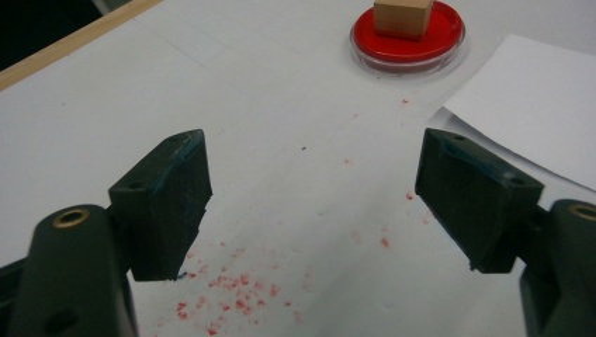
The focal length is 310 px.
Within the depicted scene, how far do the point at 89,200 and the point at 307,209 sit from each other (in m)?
0.145

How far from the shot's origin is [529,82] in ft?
0.622

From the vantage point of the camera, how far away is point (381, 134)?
0.188 metres

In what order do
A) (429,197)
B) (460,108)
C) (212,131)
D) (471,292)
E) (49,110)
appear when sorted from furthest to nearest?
1. (49,110)
2. (212,131)
3. (460,108)
4. (471,292)
5. (429,197)

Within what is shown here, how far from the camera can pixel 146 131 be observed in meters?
0.227

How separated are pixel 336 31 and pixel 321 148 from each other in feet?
0.409

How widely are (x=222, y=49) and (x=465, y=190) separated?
0.805ft

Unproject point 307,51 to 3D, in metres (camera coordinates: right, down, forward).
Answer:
(0.009, -0.096, 0.249)

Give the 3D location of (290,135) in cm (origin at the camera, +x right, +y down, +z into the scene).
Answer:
(-0.4, -2.1, 20.0)

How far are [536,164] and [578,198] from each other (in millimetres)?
23

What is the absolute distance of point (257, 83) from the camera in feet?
0.774

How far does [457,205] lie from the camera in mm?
89

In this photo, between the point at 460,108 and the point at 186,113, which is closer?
the point at 460,108

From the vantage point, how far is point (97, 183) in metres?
0.205

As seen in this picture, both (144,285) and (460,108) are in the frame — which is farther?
(460,108)

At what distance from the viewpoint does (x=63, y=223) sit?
0.226 feet

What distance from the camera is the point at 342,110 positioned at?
20.5 centimetres

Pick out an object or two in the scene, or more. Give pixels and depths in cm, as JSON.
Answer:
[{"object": "dish", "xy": [395, 48], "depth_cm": 20.9}]
